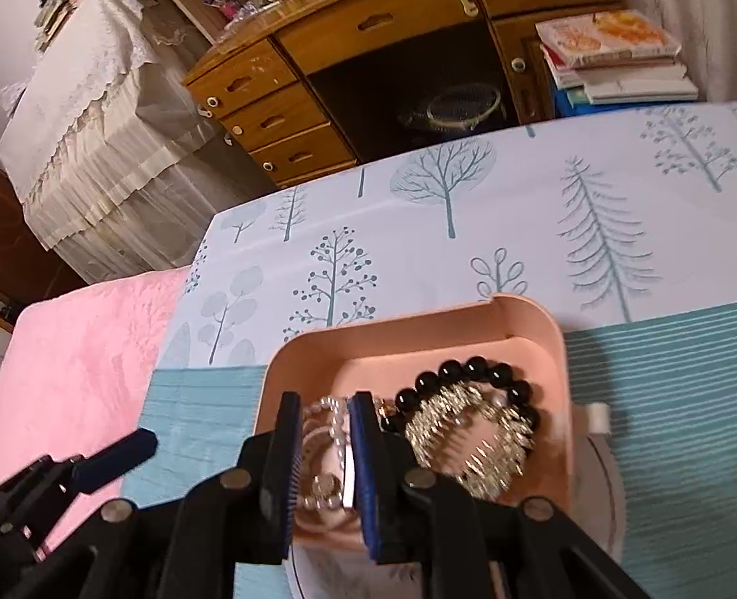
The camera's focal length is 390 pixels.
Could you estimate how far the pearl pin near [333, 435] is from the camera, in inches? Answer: The depth is 8.9 in.
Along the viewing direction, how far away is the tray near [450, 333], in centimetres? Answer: I'd estimate 22.5 cm.
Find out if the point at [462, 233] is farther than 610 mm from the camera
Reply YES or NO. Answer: NO
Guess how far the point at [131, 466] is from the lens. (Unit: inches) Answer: The point at [131, 466] sits about 6.6 in away.
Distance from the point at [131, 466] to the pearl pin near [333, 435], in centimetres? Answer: I'd say 12.0 cm.
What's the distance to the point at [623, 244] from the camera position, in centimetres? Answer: Roughly 22.1 cm from the viewpoint.
